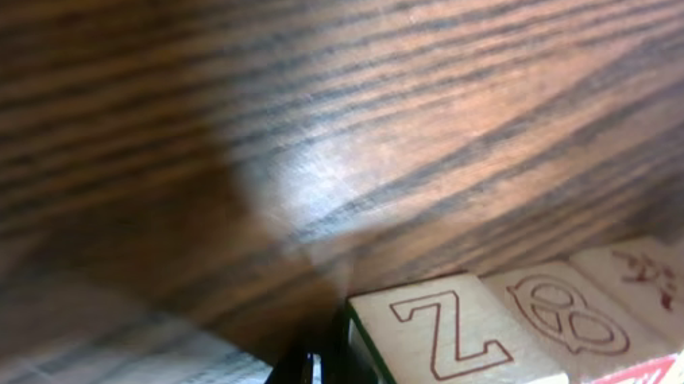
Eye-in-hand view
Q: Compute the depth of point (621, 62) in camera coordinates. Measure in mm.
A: 85 mm
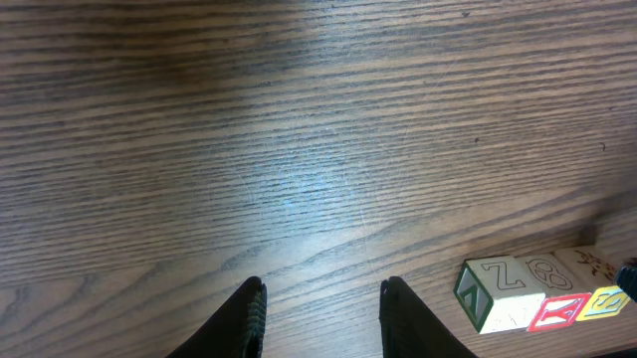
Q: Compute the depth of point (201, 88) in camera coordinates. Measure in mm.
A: 117 mm
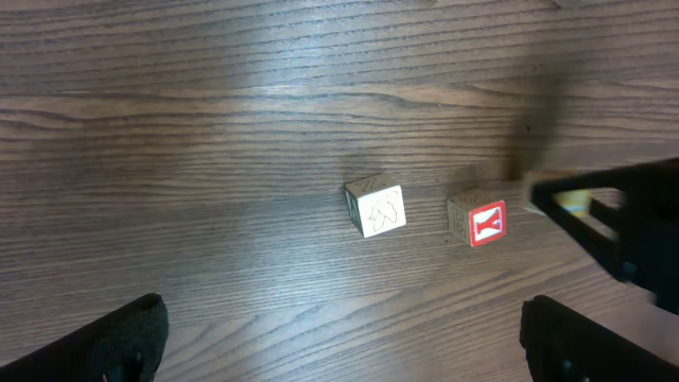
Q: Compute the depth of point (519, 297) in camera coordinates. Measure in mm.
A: 328 mm
